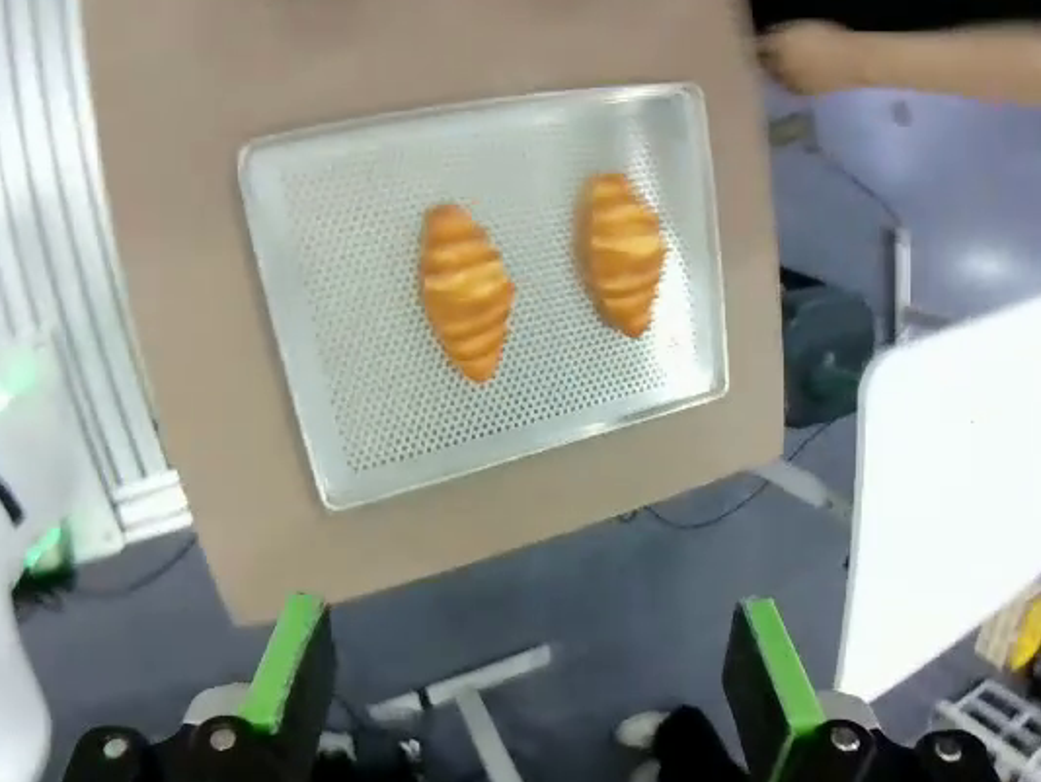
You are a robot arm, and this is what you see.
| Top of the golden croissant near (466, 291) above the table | 5.1 cm |
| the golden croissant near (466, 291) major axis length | 13.1 cm |
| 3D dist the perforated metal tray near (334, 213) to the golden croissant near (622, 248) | 23.4 cm |
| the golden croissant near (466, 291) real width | 7.1 cm |
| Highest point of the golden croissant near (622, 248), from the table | 5.4 cm |
